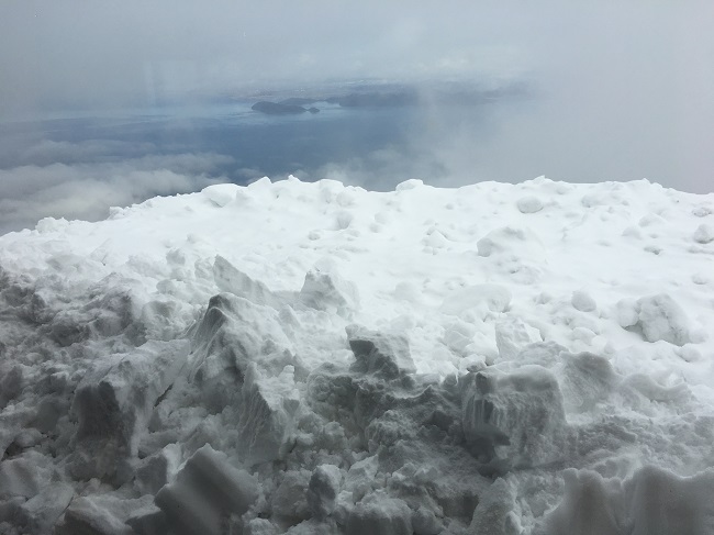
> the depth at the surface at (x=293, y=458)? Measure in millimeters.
2296 mm
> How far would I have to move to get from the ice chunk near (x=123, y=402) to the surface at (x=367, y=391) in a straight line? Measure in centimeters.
71.4 cm
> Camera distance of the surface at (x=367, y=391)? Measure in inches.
96.0 in
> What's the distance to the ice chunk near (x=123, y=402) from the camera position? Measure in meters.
2.426 m
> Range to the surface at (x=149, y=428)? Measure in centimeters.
246.1 cm
